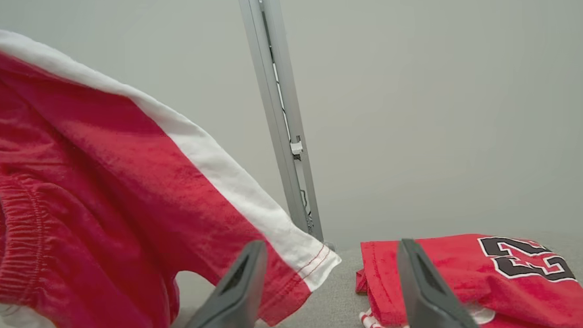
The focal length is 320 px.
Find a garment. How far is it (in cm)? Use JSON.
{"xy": [91, 188], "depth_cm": 20.9}
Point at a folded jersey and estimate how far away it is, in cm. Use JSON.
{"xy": [499, 287], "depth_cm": 27.8}
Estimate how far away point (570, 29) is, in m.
0.605
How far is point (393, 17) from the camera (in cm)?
62.0
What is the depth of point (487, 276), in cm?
28.2
